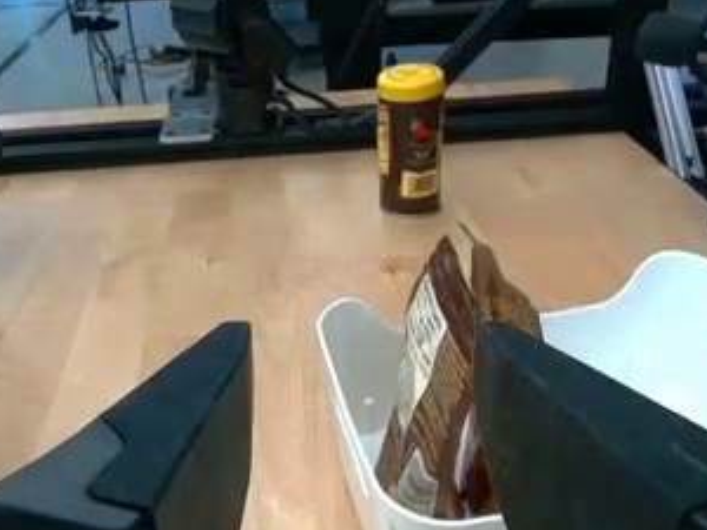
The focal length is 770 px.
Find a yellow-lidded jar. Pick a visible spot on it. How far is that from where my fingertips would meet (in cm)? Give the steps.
Where the fingertips would meet: pixel (362, 367), depth ~ 11.0 cm
Yellow-lidded jar: pixel (413, 83), depth ~ 54.7 cm
Forward = object depth - fingertip depth = 54.7 - 11.0 = 43.7 cm
Right of the fingertips ~ 7.7 cm
Down from the fingertips ~ -12.7 cm
Straight-line distance = sqrt(forward**2 + right**2 + down**2) = sqrt(43.7**2 + 7.7**2 + (-12.7)**2) = 46.2 cm
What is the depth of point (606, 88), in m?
0.718
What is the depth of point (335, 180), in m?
0.662
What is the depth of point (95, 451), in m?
0.067
